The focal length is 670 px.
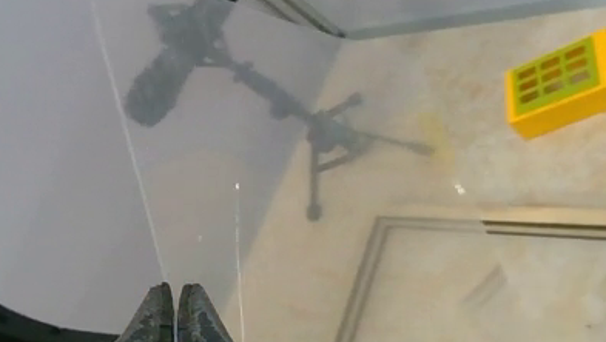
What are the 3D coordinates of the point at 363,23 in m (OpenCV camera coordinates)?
(0.079, -0.205, 0.969)

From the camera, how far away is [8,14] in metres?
0.74

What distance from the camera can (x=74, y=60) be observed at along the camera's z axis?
0.79m

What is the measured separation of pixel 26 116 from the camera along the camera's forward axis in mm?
755

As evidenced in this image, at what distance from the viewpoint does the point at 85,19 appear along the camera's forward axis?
2.616ft

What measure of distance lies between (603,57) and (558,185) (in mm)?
115

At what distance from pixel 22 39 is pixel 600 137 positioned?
0.61 metres

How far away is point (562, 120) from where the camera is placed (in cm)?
65.0

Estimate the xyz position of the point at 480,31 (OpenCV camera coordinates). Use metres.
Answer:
(0.194, -0.155, 0.795)

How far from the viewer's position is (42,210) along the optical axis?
0.77m

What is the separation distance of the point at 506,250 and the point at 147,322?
56.8cm

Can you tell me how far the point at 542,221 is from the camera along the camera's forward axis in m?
0.61

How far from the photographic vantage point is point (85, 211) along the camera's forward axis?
80.7cm

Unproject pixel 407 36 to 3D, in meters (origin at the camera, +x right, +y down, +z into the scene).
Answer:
(0.127, -0.169, 0.879)

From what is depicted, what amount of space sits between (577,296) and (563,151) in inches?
5.54

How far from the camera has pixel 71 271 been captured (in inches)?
31.41

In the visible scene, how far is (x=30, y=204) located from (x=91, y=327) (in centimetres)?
18.0

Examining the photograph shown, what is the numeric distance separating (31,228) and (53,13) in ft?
0.86
